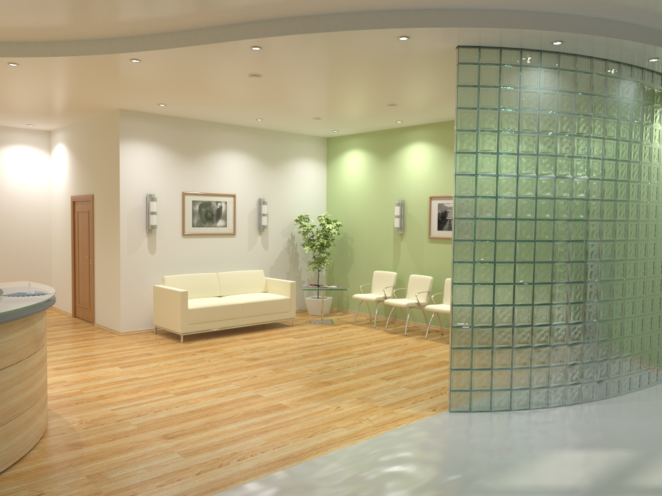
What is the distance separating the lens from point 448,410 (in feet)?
17.6

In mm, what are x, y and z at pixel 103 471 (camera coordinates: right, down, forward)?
(-1592, 1564, 4015)

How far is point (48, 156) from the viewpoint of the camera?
35.2 feet

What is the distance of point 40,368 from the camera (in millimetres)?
4531

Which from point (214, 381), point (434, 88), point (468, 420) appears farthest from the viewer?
point (434, 88)

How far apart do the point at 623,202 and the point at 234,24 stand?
415 centimetres

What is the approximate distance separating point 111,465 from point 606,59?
220 inches

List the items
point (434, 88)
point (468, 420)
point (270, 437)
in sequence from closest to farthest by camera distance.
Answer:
point (270, 437)
point (468, 420)
point (434, 88)

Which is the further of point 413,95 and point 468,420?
point 413,95

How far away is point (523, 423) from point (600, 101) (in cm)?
313

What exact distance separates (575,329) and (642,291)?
42.7 inches

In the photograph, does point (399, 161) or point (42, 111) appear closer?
point (42, 111)

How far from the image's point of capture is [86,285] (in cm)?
958

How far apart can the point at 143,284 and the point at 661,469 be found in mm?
7070

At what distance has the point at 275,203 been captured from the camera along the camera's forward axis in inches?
409

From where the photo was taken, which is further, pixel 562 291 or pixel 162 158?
pixel 162 158

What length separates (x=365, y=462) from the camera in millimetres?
4207

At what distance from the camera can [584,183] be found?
5.50m

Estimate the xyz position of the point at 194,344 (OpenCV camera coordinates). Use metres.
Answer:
(-1.90, 1.35, 8.01)

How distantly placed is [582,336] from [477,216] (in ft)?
5.39

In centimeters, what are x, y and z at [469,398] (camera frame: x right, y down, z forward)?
(128, 140, 533)

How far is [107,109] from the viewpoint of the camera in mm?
8451

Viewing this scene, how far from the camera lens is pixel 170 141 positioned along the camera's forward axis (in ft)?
29.4
